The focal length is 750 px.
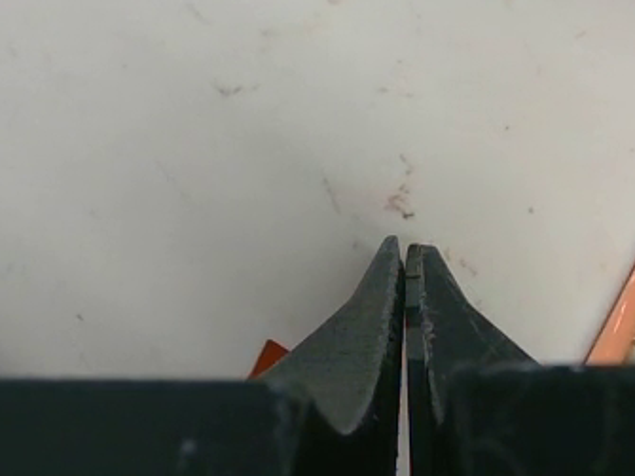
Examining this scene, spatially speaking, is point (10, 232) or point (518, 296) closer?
point (518, 296)

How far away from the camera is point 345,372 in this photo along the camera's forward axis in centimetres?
8.5

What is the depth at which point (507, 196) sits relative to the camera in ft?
0.474

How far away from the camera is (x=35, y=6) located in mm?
162

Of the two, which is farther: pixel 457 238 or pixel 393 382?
pixel 457 238

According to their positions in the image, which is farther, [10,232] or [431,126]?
[10,232]

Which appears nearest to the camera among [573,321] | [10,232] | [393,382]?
[393,382]

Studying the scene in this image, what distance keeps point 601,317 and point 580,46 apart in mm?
58

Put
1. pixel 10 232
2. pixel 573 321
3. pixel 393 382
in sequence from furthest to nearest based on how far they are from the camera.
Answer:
pixel 10 232 > pixel 573 321 > pixel 393 382

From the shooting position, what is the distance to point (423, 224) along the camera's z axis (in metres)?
0.146

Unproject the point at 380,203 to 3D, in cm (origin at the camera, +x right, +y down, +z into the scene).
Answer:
(1.3, -0.7, 15.0)

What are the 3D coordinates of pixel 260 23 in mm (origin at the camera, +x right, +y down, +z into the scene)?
(-12, -44, 154)

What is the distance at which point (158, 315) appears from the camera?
164mm

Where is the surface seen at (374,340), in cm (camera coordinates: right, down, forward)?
(0.7, 1.3, 9.6)

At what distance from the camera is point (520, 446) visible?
3.3 centimetres

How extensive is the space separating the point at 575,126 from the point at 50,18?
0.112 metres

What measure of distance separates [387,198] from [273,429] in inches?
4.49

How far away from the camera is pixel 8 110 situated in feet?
0.545

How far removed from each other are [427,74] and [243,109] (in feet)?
0.129

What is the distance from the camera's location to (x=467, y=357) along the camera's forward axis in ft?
0.290

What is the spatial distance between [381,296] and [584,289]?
0.049 m

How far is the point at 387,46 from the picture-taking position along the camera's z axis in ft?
0.498
